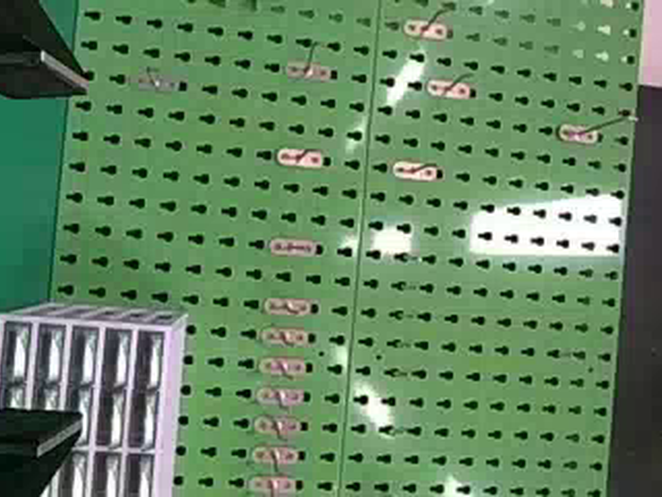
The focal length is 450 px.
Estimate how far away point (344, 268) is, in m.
0.759
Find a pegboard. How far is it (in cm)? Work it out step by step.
Location: (449, 274)
Endpoints: (57, 245), (621, 248)
Apparent span = sqrt((621 - 57)^2 + (248 - 245)^2) = 564 px
Physical span ≈ 99.5 cm
Distance = focal length * physical span / apparent span = 450 * 99.5 / 564 = 79.4 cm
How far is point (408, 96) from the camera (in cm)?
77.2
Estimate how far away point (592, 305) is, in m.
0.804
